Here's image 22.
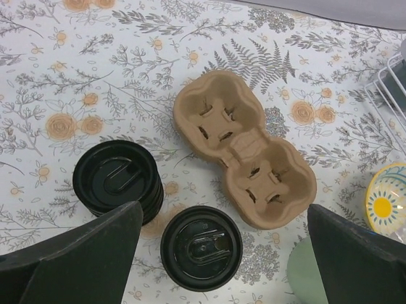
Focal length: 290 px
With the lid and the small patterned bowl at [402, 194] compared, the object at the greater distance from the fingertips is the small patterned bowl.
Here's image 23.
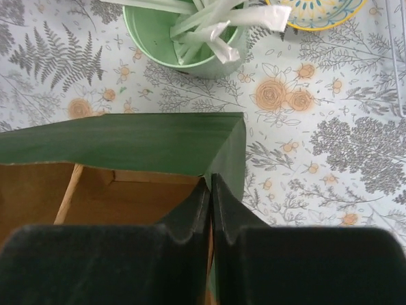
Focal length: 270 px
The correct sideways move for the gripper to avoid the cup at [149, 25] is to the right.
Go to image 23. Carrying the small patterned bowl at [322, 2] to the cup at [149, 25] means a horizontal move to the left in the frame.
